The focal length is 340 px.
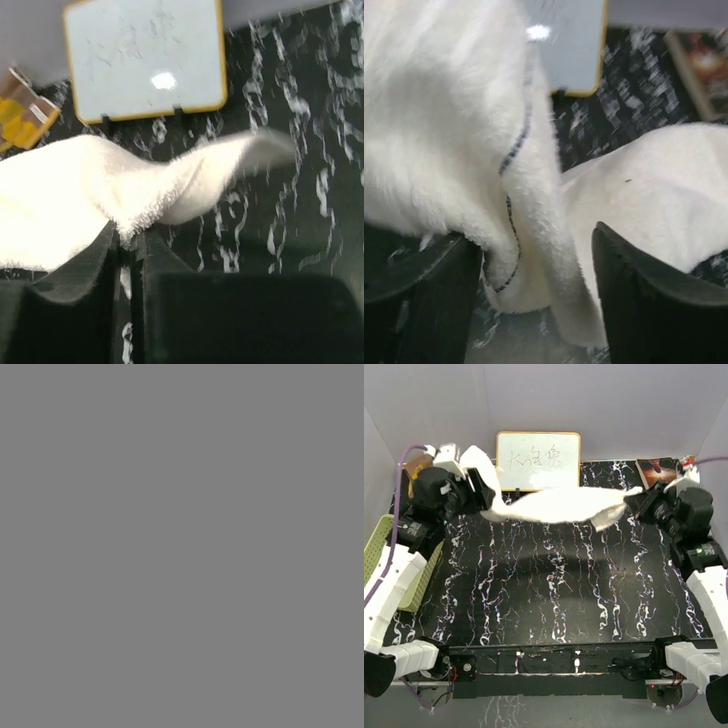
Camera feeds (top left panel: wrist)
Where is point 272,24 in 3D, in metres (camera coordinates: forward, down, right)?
(0.543, -0.248, 0.141)

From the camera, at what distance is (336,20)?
493 mm

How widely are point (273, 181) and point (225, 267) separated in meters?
0.125

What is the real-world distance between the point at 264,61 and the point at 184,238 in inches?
11.58

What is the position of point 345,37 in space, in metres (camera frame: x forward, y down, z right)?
(0.476, -0.196, 0.220)

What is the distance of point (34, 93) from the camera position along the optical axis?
0.785 m

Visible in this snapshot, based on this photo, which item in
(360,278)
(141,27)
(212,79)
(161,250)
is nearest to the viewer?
(161,250)

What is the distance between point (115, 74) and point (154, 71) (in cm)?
7.9

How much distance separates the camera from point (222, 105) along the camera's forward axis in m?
0.498

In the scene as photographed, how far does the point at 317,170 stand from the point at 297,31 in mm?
229

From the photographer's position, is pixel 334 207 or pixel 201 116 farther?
pixel 201 116

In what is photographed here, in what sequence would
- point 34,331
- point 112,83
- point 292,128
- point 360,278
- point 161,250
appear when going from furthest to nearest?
point 112,83
point 292,128
point 360,278
point 161,250
point 34,331

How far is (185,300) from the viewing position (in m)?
0.036

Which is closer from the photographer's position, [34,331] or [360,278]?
[34,331]

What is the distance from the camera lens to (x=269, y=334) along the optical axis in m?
0.031

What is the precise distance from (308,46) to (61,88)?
1.731ft

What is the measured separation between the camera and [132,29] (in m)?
0.534

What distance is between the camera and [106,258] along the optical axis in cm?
9.7

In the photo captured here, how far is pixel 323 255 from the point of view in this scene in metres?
0.385

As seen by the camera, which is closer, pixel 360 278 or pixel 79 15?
pixel 360 278

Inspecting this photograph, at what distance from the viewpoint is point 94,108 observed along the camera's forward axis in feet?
1.979

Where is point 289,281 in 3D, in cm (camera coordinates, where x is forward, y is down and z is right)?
(3.5, 1.0, 1.1)

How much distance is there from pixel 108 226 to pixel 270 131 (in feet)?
1.263
